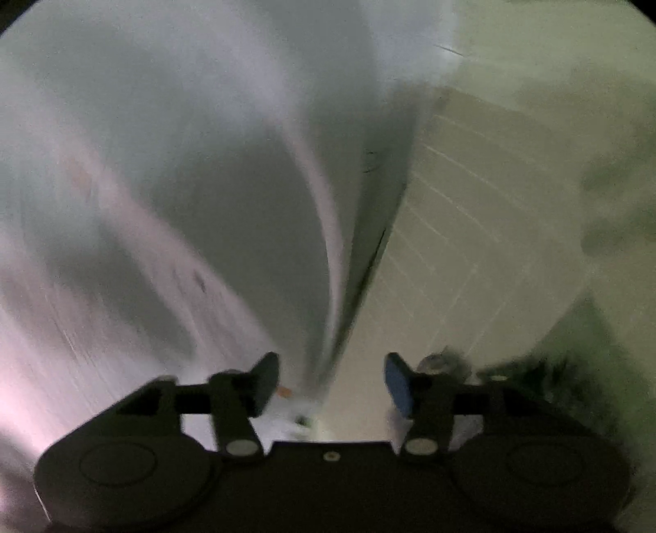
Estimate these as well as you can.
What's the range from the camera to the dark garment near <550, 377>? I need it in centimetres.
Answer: 17.1 centimeters
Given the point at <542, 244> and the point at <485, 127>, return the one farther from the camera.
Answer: the point at <485, 127>
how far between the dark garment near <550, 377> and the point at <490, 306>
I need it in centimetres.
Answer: 8.2 centimeters
